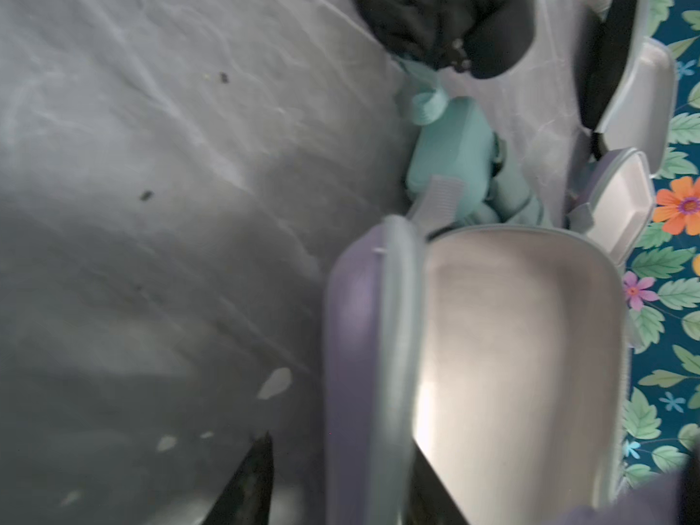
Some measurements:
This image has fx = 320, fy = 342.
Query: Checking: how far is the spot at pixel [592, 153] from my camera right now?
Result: About 38.4 cm
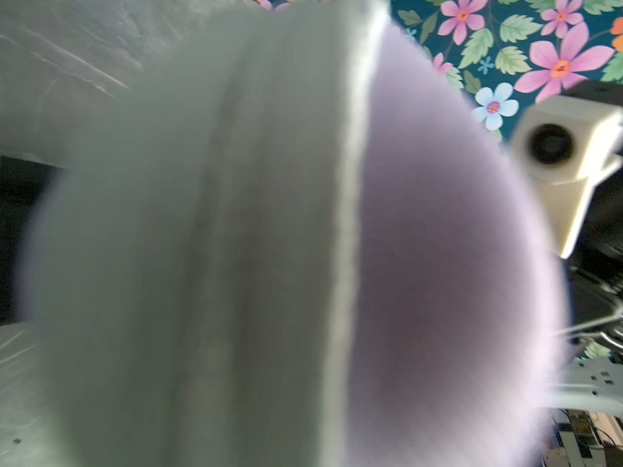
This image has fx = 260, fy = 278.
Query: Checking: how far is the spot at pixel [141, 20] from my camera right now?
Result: About 30.5 cm
